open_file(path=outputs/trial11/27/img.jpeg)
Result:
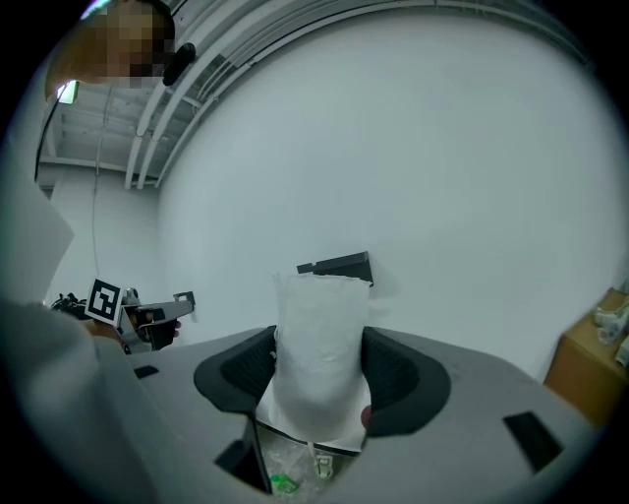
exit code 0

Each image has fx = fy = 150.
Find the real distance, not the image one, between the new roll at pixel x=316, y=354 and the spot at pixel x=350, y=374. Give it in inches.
Roughly 1.2 inches.
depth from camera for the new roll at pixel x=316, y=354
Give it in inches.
Roughly 3.0 inches.
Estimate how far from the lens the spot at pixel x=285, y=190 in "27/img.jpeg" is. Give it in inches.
Roughly 19.6 inches.
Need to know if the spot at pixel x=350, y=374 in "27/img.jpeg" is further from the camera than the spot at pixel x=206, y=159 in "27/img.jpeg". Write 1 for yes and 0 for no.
0
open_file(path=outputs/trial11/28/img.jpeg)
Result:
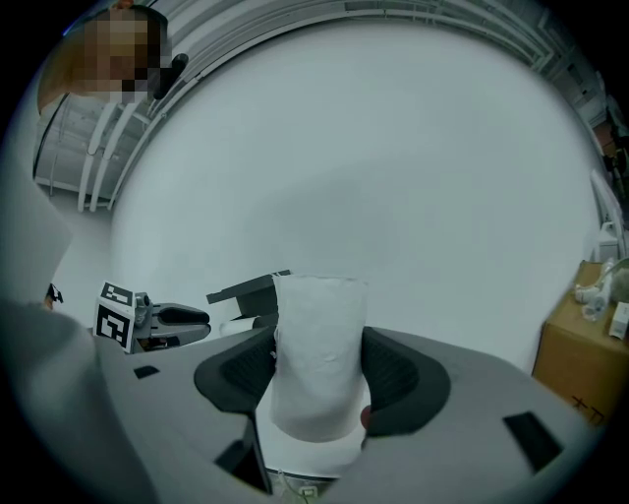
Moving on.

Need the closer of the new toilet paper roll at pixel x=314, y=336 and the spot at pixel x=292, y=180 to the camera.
The new toilet paper roll at pixel x=314, y=336.
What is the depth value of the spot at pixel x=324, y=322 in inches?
Roughly 3.5 inches.
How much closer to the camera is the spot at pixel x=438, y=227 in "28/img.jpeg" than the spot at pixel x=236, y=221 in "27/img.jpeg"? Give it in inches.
14.0 inches.
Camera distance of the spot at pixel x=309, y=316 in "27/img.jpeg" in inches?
Roughly 3.1 inches.
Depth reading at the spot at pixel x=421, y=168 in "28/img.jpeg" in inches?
Roughly 10.6 inches.
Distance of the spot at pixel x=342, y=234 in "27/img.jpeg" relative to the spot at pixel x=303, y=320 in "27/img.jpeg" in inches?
Roughly 14.3 inches.
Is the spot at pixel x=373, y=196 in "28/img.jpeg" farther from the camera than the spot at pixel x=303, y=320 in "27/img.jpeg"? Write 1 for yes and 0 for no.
1
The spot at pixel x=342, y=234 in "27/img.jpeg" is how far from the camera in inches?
Roughly 16.5 inches.
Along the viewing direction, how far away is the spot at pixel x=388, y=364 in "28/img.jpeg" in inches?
Roughly 2.6 inches.
